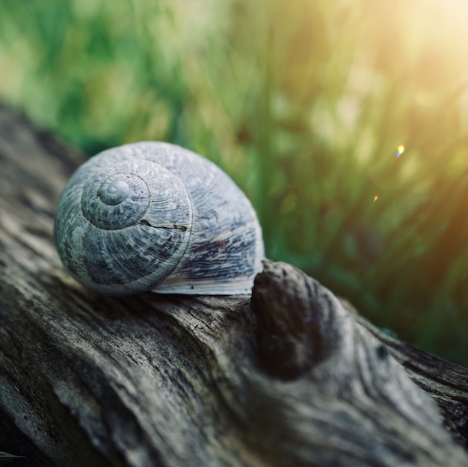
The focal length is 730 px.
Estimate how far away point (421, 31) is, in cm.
14.9
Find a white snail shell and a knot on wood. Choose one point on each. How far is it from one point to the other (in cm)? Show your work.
White snail shell: at (157, 224), depth ~ 11.4 cm
Knot on wood: at (291, 320), depth ~ 9.9 cm
Offset in the image plane ~ 2.4 cm
Depth offset = 11.4 - 9.9 = 1.5 cm
Total distance = sqrt(offset in the image plane**2 + depth offset**2) = sqrt(2.4**2 + 1.5**2) = 2.8 cm
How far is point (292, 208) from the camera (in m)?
0.15
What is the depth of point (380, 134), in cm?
15.5
